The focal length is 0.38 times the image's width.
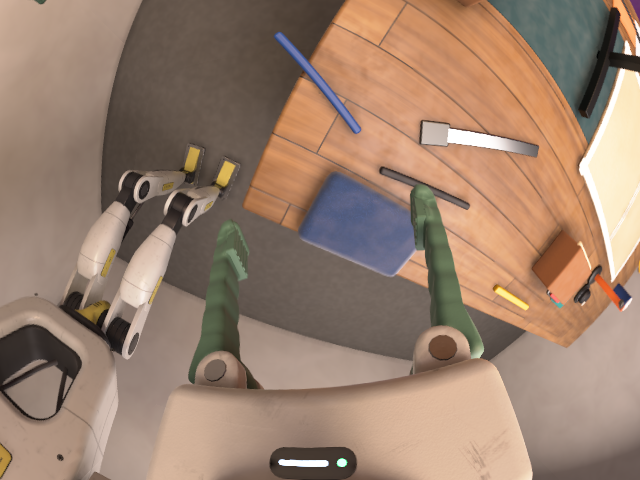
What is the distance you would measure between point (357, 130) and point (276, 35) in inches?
7.48

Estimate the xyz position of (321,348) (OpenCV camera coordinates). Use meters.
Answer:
(0.012, 0.887, 1.853)

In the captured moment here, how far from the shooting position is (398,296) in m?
1.626

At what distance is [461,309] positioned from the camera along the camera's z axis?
7.5cm

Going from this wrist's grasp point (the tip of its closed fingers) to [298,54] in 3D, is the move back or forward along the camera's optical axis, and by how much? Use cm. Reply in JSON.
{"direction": "forward", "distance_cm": 9.6}

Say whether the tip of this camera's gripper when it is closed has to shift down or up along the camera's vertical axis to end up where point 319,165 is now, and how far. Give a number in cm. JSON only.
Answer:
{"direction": "up", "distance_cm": 10.6}

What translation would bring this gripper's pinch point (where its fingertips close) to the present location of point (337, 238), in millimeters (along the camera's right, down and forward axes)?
(26, 12, 239)

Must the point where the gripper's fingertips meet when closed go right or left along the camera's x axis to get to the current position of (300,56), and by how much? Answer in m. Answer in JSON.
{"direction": "left", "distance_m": 0.031}

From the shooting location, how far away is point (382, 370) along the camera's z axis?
6.331ft

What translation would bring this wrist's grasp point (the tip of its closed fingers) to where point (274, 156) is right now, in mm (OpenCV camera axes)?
(-77, -120, 195)

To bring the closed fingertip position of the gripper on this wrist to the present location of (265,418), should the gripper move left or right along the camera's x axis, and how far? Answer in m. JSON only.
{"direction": "left", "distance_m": 0.017}

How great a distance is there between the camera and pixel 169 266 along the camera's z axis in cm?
149.5

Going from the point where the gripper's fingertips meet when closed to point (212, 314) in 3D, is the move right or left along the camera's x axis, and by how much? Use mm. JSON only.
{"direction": "left", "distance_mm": 53}

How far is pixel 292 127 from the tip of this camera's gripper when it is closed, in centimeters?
23.7

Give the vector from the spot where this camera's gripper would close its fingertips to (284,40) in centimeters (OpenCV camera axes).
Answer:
(-5.4, -26.6, 8.3)

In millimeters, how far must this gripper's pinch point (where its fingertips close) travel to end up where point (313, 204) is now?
221

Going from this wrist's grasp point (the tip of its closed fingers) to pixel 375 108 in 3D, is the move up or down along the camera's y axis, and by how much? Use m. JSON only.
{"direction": "up", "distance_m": 0.186}

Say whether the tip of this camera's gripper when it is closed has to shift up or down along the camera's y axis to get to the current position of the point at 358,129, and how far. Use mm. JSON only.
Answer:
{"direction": "up", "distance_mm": 150}
